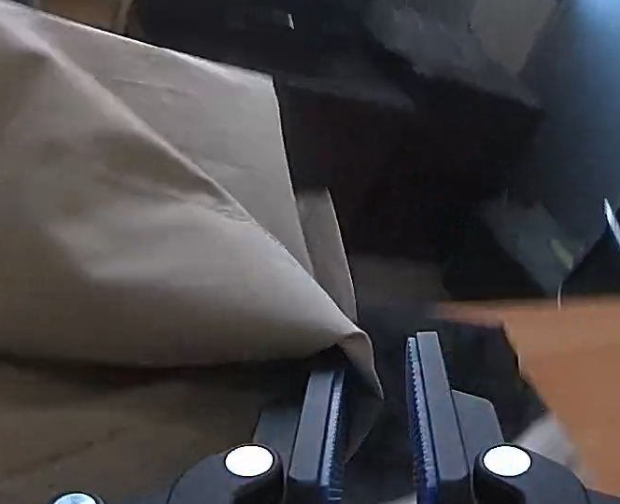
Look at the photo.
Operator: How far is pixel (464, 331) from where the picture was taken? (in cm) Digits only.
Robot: 44.4
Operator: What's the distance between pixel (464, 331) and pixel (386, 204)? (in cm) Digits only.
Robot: 124.6
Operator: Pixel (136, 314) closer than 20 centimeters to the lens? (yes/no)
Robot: Yes
